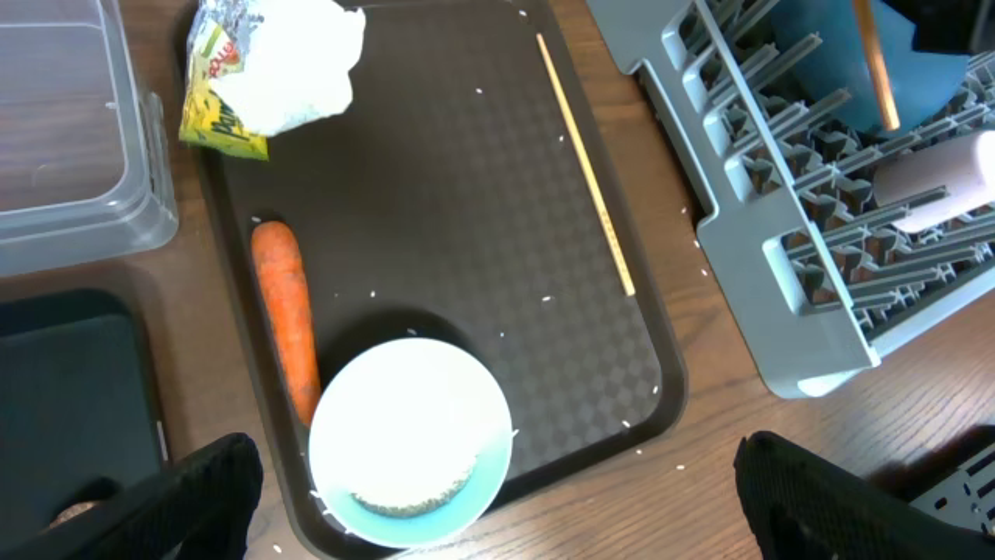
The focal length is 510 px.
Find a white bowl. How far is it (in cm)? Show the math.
Location: (412, 386)
Opposite edges: (310, 442), (510, 442)
Size in the image = 510 - 310 = 200 px
True size: about 11.9 cm
Distance from the camera = focal length * true size / size in the image = 510 * 11.9 / 200 = 30.3 cm
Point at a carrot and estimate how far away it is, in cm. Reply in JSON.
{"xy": [274, 243], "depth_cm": 31.9}
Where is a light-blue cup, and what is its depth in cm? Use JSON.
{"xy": [924, 72], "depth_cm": 41.6}
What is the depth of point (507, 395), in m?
0.368
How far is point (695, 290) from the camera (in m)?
0.437
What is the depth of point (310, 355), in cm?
32.0
